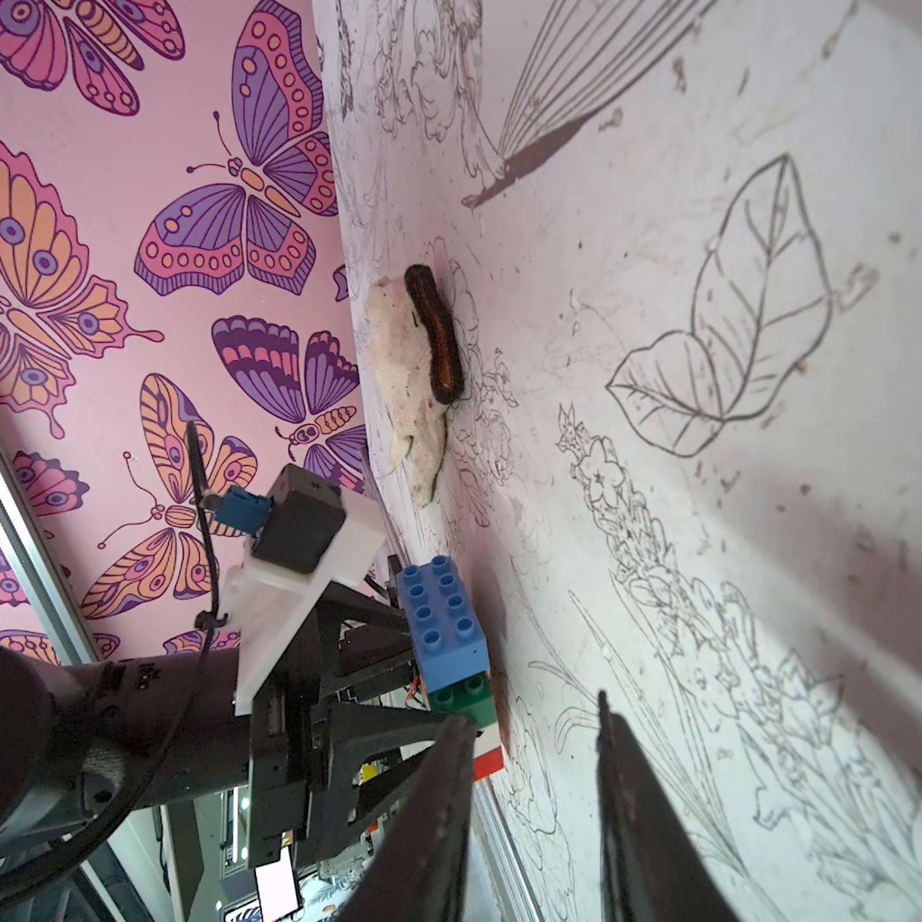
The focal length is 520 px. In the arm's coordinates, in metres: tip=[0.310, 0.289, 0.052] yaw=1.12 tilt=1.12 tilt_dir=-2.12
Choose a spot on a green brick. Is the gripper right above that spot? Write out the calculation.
Green brick: pixel (464, 696)
Spot straight below the gripper: (723, 663)
Offset right in the image ≈ -0.135 m
Offset up in the image ≈ -0.124 m
Image right, in the arm's axes = (cos(yaw), sin(yaw)) = (cos(1.12), sin(1.12)) = (0.436, 0.900)
Image up, in the arm's axes = (-sin(yaw), cos(yaw)) = (-0.900, 0.436)
Move = offset right × image right + offset up × image up = -0.135 × (0.436, 0.900) + (-0.124) × (-0.900, 0.436) = (0.053, -0.176) m
Target = tip + move = (0.310, 0.289) + (0.053, -0.176) = (0.363, 0.113) m
Length of the move = √(0.053² + (-0.176)²) = 0.184 m
Lined up (within 0.02 m)? 0.184 ≥ 0.02, so no
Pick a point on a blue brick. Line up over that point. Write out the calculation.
Blue brick: pixel (449, 638)
Spot straight below the gripper: (723, 663)
Offset right in the image ≈ -0.134 m
Offset up in the image ≈ -0.087 m (measured in the arm's xy plane; from this camera angle, the point appears above the landing spot)
Image right, in the arm's axes = (cos(yaw), sin(yaw)) = (cos(1.12), sin(1.12)) = (0.436, 0.900)
Image up, in the arm's axes = (-sin(yaw), cos(yaw)) = (-0.900, 0.436)
Move = offset right × image right + offset up × image up = -0.134 × (0.436, 0.900) + (-0.087) × (-0.900, 0.436) = (0.020, -0.159) m
Target = tip + move = (0.310, 0.289) + (0.020, -0.159) = (0.330, 0.130) m
Length of the move = √(0.020² + (-0.159)²) = 0.160 m
Lined up to begin with (within 0.02 m)? 0.160 ≥ 0.02, so no
